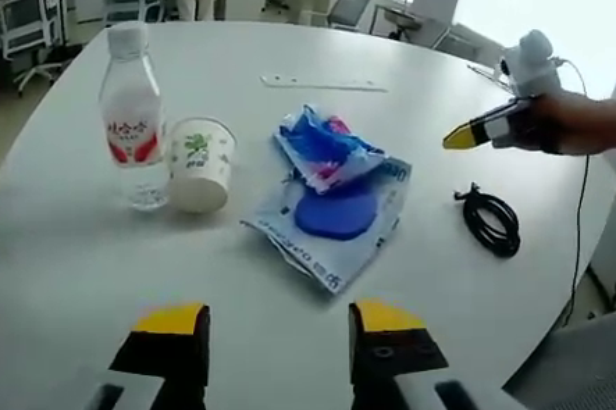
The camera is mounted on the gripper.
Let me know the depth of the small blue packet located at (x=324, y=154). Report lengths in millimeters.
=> 338 mm.
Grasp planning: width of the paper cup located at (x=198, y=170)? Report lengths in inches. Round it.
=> 2 in.
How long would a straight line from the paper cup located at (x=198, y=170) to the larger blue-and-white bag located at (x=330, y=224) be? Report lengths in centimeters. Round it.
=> 13 cm.
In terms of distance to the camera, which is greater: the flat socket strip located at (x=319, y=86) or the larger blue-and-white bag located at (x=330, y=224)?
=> The flat socket strip.
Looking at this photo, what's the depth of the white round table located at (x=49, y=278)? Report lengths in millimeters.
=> 189 mm.
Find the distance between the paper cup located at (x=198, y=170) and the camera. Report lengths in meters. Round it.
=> 0.25 m.
